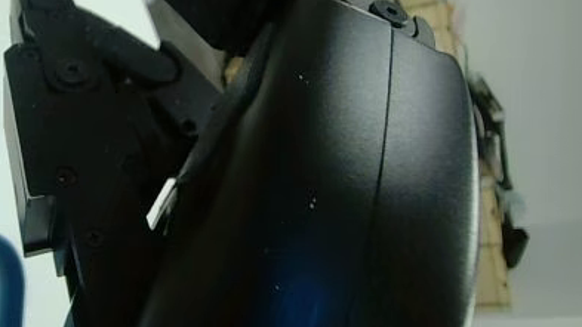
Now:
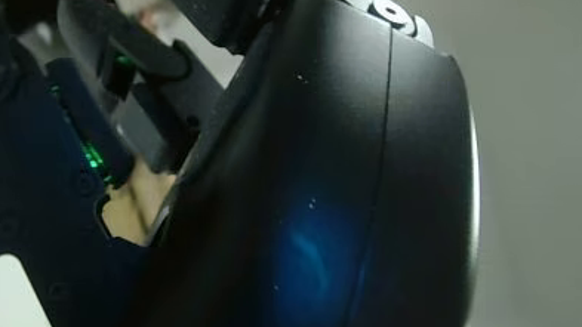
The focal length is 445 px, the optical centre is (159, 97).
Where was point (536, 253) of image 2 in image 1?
out of view
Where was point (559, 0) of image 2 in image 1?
out of view
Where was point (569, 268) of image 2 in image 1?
out of view
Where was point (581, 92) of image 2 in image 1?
out of view
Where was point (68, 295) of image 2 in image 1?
on the gripper
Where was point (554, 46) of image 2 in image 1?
out of view
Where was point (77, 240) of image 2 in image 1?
on the gripper
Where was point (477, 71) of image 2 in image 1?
out of view
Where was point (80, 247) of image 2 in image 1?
on the gripper
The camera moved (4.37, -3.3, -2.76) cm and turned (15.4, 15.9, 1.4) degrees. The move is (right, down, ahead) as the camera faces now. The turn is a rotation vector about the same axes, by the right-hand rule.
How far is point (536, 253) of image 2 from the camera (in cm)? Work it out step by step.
Match in image 1: out of view, so can't triangulate
Depth by eye ≈ 259.4 cm
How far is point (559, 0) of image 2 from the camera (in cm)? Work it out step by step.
Match in image 1: out of view, so can't triangulate
Depth by eye ≈ 213.8 cm
